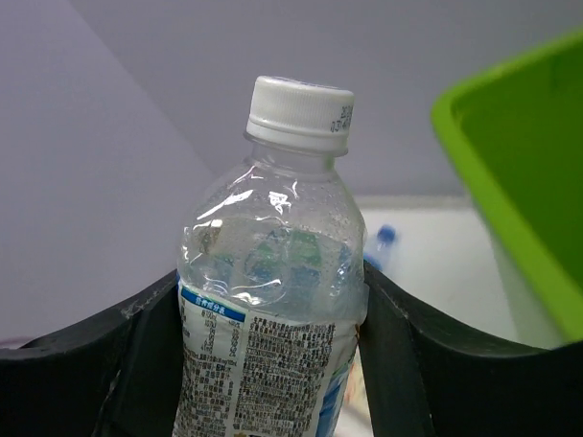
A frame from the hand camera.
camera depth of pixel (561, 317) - 7 inches
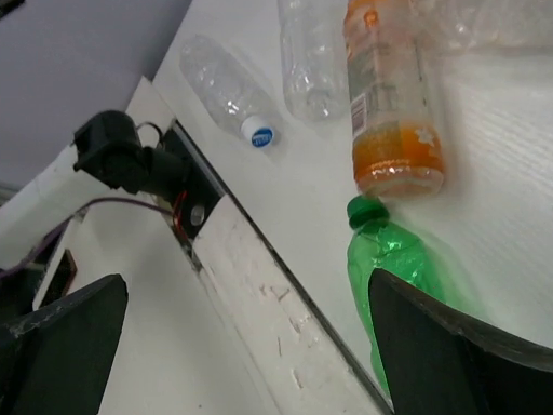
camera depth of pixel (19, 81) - 28 inches
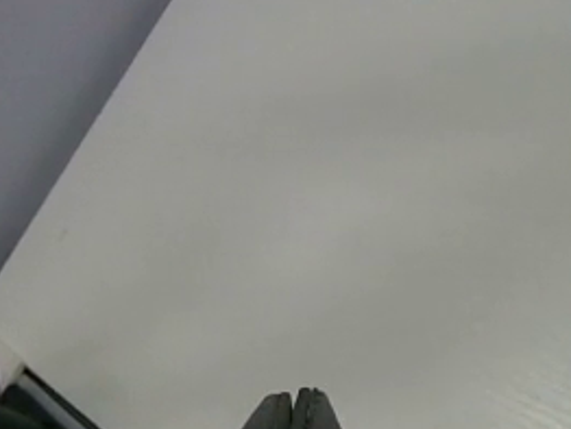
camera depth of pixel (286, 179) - 24 inches
